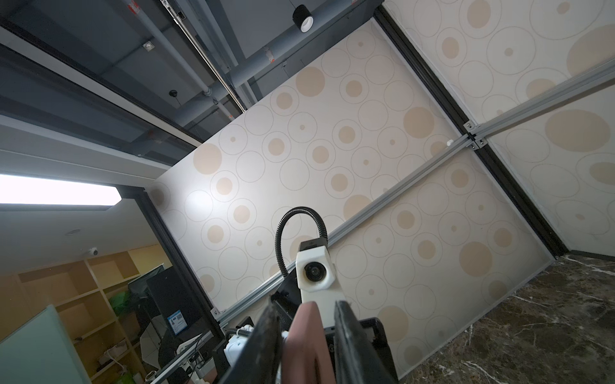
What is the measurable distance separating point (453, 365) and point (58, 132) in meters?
2.58

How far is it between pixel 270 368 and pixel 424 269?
2.538ft

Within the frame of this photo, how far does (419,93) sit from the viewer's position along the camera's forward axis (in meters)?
0.75

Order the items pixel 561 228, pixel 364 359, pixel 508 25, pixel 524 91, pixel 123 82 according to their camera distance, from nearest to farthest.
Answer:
pixel 364 359 → pixel 508 25 → pixel 524 91 → pixel 561 228 → pixel 123 82

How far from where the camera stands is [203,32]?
2.09m

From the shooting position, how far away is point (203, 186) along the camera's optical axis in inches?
29.58

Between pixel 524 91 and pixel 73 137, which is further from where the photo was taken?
pixel 73 137

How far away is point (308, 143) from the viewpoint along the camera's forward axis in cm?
75.3

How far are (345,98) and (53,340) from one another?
268.5 cm

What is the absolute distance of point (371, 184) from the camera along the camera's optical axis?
0.73 m

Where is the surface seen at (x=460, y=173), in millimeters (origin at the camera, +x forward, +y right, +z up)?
(724, 514, 54)

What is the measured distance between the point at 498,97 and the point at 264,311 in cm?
79.3

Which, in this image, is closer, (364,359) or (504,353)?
(364,359)

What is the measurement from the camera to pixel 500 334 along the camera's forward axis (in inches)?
21.69

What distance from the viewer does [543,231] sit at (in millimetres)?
672

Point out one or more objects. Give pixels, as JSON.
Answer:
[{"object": "case", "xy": [306, 339]}]

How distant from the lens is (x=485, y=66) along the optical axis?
57.3 cm

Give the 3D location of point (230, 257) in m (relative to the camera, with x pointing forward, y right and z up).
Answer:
(0.731, -0.262, -0.214)
